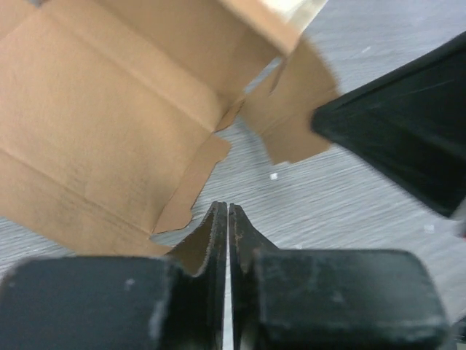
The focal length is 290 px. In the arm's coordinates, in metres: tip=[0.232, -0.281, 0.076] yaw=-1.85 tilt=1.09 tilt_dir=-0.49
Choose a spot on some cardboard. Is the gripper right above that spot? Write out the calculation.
Cardboard: pixel (119, 89)
Spot straight below the gripper: (197, 215)
Gap right in the image ≈ -0.057 m
Gap up in the image ≈ 0.083 m
Image right, in the arm's axes = (cos(yaw), sin(yaw)) = (cos(-1.85), sin(-1.85)) = (-0.276, -0.961)
Image up, in the arm's axes = (-sin(yaw), cos(yaw)) = (0.961, -0.276)
Move = gap right × image right + gap up × image up = -0.057 × (-0.276, -0.961) + 0.083 × (0.961, -0.276) = (0.095, 0.032) m
Target = tip + move = (0.232, -0.281) + (0.095, 0.032) = (0.327, -0.249) m
Length of the move = √(0.095² + 0.032²) = 0.100 m
Lined up (within 0.02 m)? 0.100 ≥ 0.02, so no
